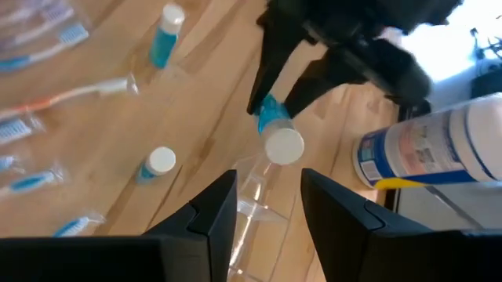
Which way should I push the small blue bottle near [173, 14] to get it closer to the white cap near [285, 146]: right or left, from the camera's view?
right
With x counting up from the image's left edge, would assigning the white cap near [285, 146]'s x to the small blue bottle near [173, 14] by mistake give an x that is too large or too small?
too large
